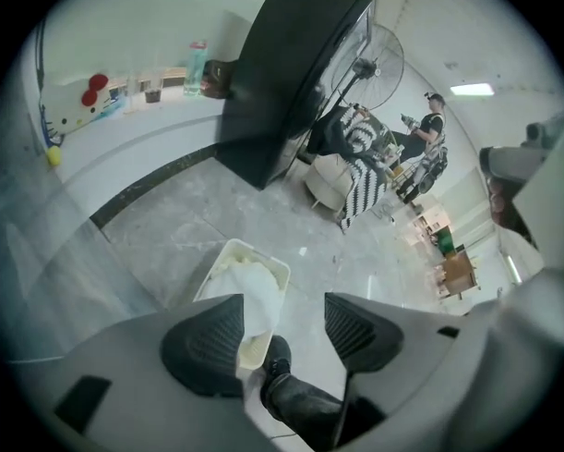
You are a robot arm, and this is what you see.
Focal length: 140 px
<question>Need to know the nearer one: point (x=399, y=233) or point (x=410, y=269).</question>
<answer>point (x=410, y=269)</answer>
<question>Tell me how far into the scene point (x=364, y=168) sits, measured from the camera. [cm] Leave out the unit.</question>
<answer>64.3</answer>
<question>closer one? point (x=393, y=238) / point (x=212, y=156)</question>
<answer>point (x=212, y=156)</answer>
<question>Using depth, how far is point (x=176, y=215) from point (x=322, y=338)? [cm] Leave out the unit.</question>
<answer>91.3</answer>
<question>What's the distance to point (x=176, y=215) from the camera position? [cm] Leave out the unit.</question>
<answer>56.1</answer>
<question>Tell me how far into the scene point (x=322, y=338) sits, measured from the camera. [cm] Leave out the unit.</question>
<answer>55.7</answer>
